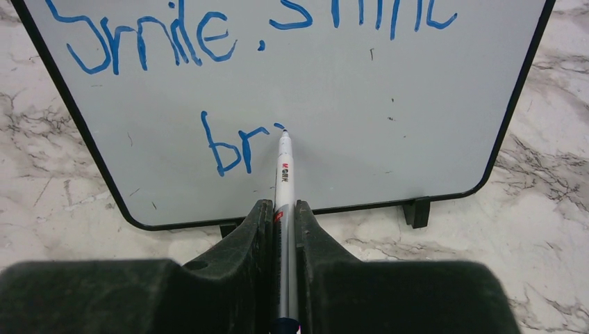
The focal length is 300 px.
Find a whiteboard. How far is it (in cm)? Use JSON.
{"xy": [385, 78], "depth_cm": 19.2}
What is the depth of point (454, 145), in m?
0.23
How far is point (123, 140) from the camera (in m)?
0.20
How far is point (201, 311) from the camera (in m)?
0.03
